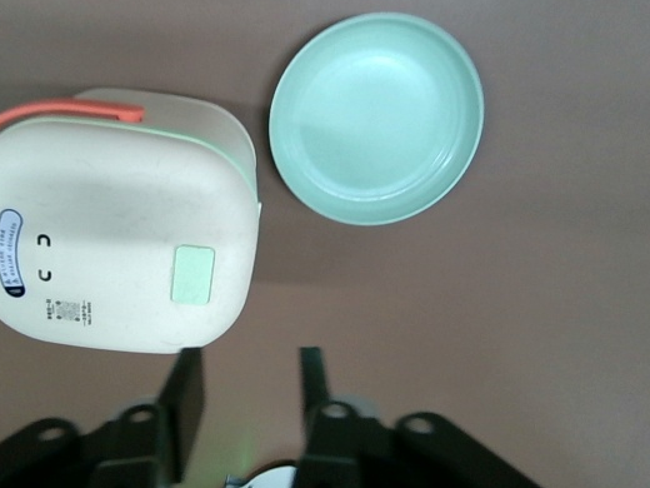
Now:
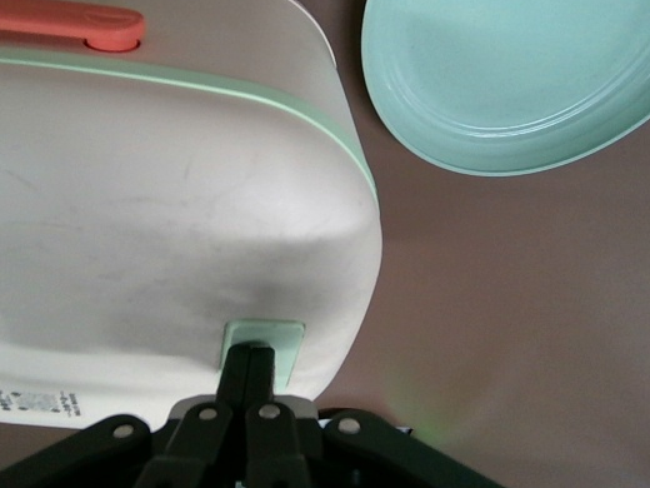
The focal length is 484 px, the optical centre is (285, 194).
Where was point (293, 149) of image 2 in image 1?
[205, 158]
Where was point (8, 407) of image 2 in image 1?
[50, 316]
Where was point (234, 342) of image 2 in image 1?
[179, 261]
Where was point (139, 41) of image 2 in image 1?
[141, 118]
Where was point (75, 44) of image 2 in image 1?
[113, 118]
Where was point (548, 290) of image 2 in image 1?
[437, 328]
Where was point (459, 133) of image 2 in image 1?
[341, 197]
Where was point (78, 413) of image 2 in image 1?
[89, 322]
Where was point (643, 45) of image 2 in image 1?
[441, 140]
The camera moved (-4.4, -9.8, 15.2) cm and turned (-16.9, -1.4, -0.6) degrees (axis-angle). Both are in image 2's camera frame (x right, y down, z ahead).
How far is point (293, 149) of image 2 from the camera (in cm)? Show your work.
Match in image 1: (205, 158)
Lens distortion: small
With the camera's turn undone = (205, 158) rotated by (16.9, 1.4, 0.6) degrees = (213, 6)
Shift in y = 6 - 149 = -143 px
Pixels from centre = 6 - 194 = -188 px
Depth = (focal length · move down - pixels from centre · move ahead) / shift = (484 · (-9.8) - (-188) · 15.2) / (-143) = (-4743.2 - (-2857.6)) / (-143) = -1885.6 / (-143) = 13.2 cm
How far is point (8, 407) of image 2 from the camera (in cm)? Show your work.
Match in image 1: (50, 316)
Lens distortion: small
With the camera's turn undone = (50, 316) rotated by (16.9, 1.4, 0.6) degrees = (70, 168)
Shift in y = 168 - 407 = -239 px
Pixels from centre = 168 - 194 = -26 px
Depth = (focal length · move down - pixels from centre · move ahead) / shift = (484 · (-9.8) - (-26) · 15.2) / (-239) = (-4743.2 - (-395.2)) / (-239) = -4348 / (-239) = 18.2 cm
